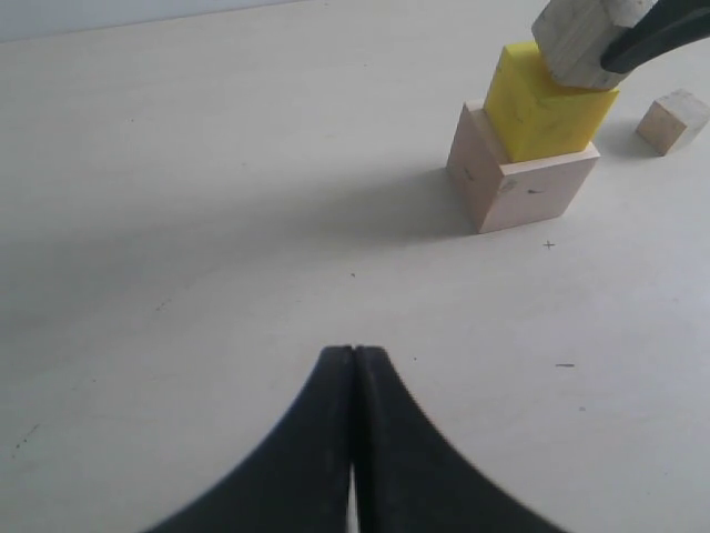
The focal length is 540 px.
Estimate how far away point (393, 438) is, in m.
0.080
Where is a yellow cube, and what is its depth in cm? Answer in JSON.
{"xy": [544, 119], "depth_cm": 37.2}
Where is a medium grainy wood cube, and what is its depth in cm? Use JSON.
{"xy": [677, 117], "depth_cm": 49.8}
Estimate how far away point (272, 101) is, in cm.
54.6
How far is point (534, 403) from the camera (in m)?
0.387
